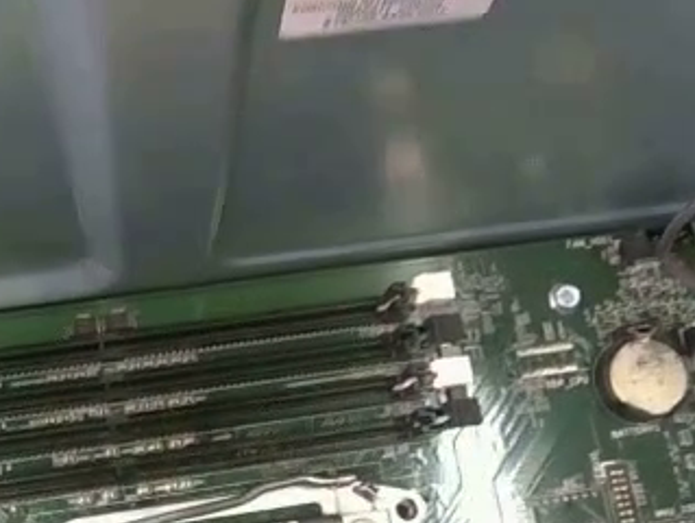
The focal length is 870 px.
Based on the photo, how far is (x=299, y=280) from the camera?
222 millimetres

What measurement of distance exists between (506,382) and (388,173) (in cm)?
7.3

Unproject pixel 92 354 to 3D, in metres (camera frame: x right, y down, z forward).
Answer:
(-0.062, 0.022, 0.204)

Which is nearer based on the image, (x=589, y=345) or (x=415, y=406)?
(x=415, y=406)

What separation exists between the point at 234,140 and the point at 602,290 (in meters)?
0.126

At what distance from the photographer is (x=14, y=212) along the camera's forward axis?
16.4cm

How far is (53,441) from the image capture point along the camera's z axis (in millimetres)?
195

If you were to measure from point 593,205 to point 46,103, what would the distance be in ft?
0.482

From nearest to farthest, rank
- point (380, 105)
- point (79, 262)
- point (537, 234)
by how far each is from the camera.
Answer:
point (380, 105), point (79, 262), point (537, 234)

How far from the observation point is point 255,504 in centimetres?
20.0

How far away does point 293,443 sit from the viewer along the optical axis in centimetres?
20.7

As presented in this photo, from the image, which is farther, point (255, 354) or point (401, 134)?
point (255, 354)

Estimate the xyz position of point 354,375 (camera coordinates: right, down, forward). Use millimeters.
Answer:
(1, 28, 215)

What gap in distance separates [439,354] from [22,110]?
11.5 centimetres

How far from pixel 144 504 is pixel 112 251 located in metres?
0.060

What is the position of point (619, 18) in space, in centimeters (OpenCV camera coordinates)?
(4.0, -3.6, 14.3)

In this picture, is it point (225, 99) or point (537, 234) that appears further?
point (537, 234)

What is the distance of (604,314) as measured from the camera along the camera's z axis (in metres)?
0.238

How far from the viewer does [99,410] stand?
0.658 feet

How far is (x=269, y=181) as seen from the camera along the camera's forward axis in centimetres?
17.2

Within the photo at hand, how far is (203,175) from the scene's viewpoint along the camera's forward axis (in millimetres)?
164

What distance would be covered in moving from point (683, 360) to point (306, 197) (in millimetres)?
116

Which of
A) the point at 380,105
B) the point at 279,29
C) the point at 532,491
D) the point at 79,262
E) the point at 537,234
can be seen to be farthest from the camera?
the point at 537,234
